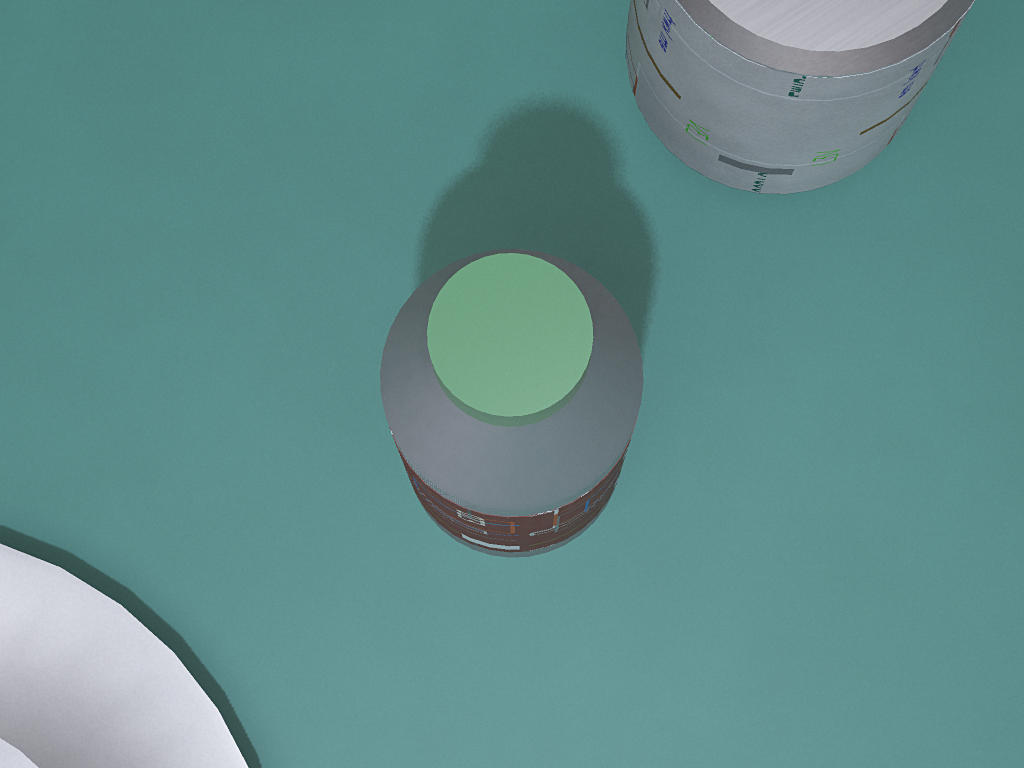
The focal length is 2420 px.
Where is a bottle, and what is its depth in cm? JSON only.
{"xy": [512, 399], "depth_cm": 43.4}
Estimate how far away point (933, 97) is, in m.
0.604
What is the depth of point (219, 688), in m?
0.581
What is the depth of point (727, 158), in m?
0.572
